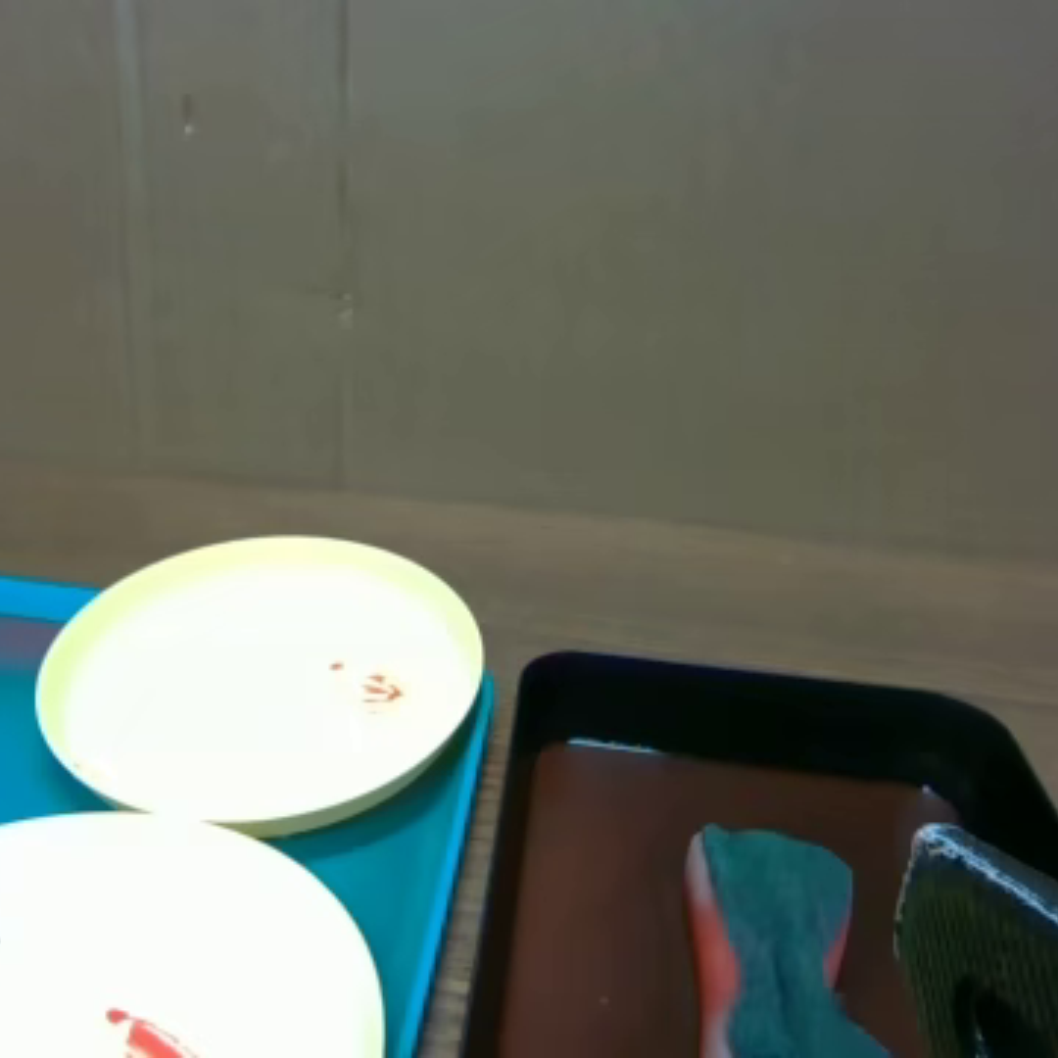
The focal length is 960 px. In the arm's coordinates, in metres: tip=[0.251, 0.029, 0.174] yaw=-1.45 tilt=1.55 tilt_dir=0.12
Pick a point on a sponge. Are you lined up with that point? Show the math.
Sponge: pixel (771, 886)
Where the gripper would land if lowered straight down: below the picture
Gap right in the picture ≈ 0.110 m
Gap up in the picture ≈ 0.152 m
Picture right, in the arm's axes = (cos(yaw), sin(yaw)) = (cos(-1.45), sin(-1.45)) = (0.121, -0.993)
Picture up, in the arm's axes = (-sin(yaw), cos(yaw)) = (0.993, 0.121)
Move = gap right · picture right + gap up · picture up = 0.110 · (0.121, -0.993) + 0.152 · (0.993, 0.121) = (0.164, -0.091) m
Target = tip + move = (0.251, 0.029) + (0.164, -0.091) = (0.415, -0.062) m
Length of the move = √(0.164² + (-0.091)²) = 0.188 m
Lined up (within 0.02 m)? 0.188 ≥ 0.02, so no
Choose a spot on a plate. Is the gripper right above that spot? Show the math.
Plate: pixel (260, 677)
Where the gripper would land if lowered straight down: below the picture
Gap right in the picture ≈ -0.075 m
Gap up in the picture ≈ 0.281 m
Picture right, in the arm's axes = (cos(yaw), sin(yaw)) = (cos(-1.45), sin(-1.45)) = (0.121, -0.993)
Picture up, in the arm's axes = (-sin(yaw), cos(yaw)) = (0.993, 0.121)
Move = gap right · picture right + gap up · picture up = -0.075 · (0.121, -0.993) + 0.281 · (0.993, 0.121) = (0.270, 0.108) m
Target = tip + move = (0.251, 0.029) + (0.270, 0.108) = (0.521, 0.137) m
Length of the move = √(0.270² + 0.108²) = 0.291 m
Lined up (within 0.02 m)? 0.291 ≥ 0.02, so no
